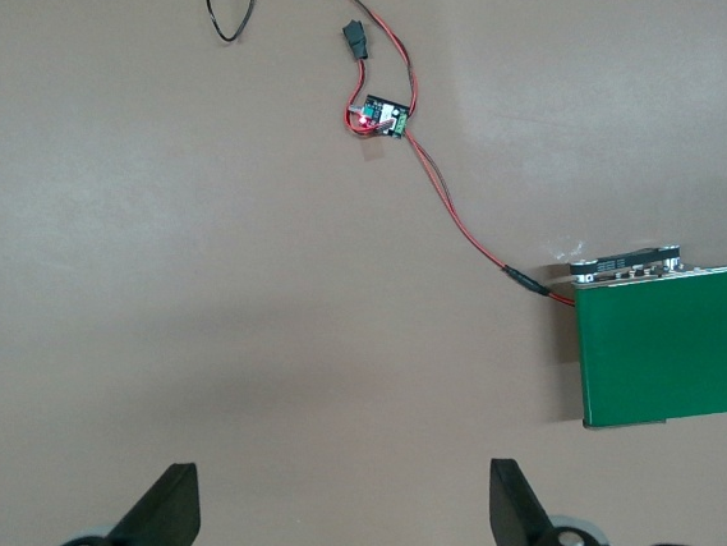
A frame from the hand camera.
camera range to the point at (243, 105)	56 centimeters
viewer distance to the point at (665, 287)	48 centimeters
the point at (40, 73) depth from viewpoint	57 centimeters
range to the point at (676, 83)	52 centimeters
